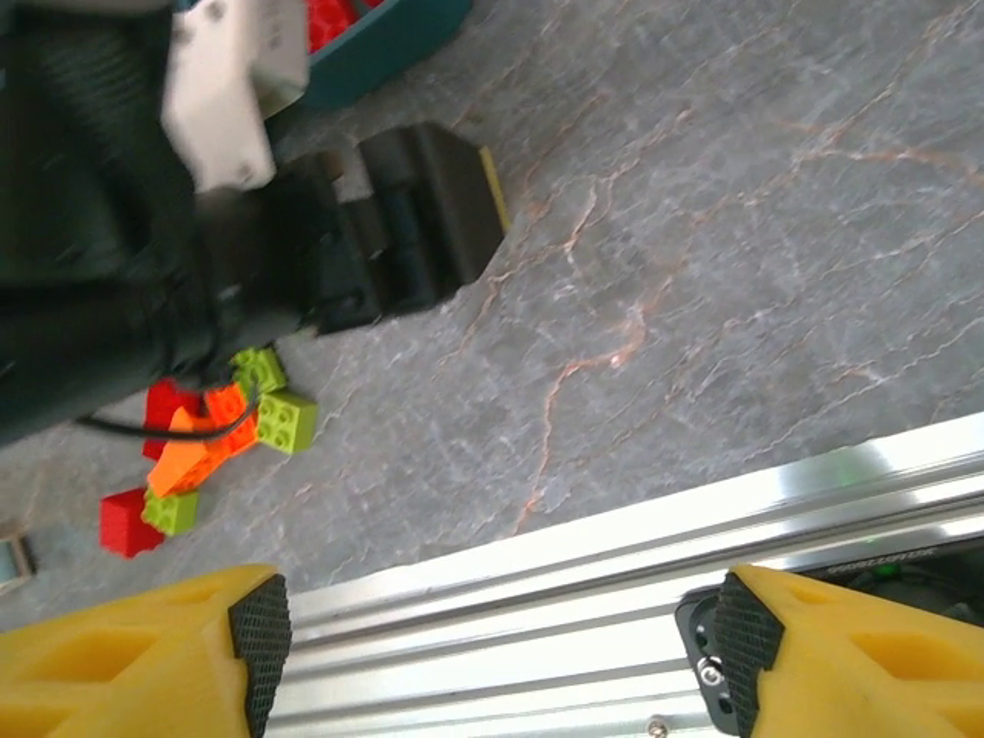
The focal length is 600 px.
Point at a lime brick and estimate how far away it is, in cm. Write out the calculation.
Position in the image: (288, 415)
Edge pixels: (287, 391), (287, 452)
Span in the image = 452 − 391 = 61 px
Physical span ≈ 4.0 cm
Depth = focal length × physical span ÷ span in the image = 600 × 4.0 ÷ 61 = 39.3 cm
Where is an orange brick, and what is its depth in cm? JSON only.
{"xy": [226, 403], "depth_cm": 41.7}
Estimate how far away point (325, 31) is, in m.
0.345
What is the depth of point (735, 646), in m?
0.086
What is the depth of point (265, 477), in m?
0.423
